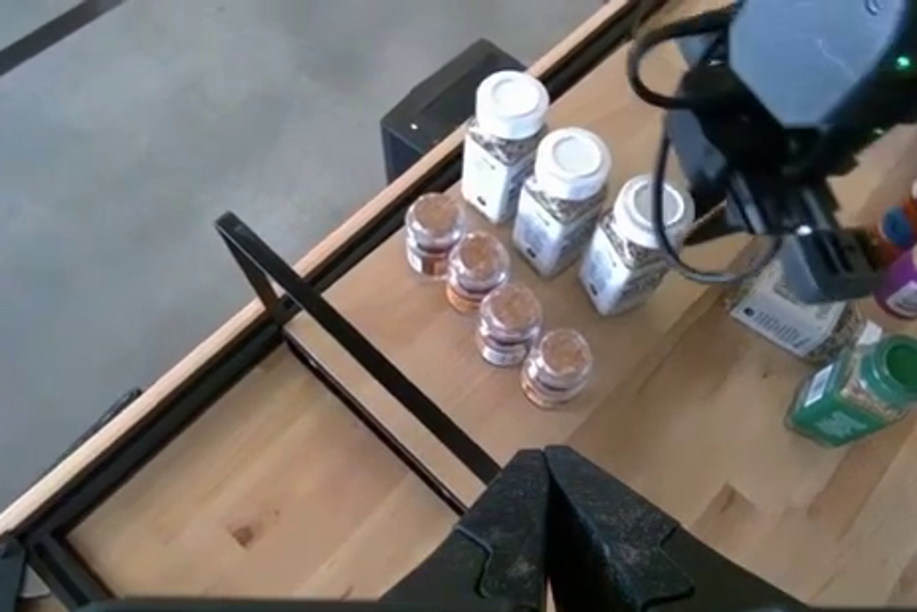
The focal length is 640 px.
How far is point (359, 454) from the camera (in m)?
0.47
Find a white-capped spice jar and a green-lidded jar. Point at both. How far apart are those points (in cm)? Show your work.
White-capped spice jar: at (563, 191), depth ~ 38.3 cm
Green-lidded jar: at (880, 379), depth ~ 39.3 cm
Difference across the image ~ 22.7 cm
Depth difference = 39.3 - 38.3 = 1.0 cm
Distance = sqrt(difference across the image**2 + depth difference**2) = sqrt(22.7**2 + 1.0**2) = 22.7 cm
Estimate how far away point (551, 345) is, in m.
0.39
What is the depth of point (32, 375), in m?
1.36
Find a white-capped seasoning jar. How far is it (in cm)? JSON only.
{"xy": [624, 268], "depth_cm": 39.3}
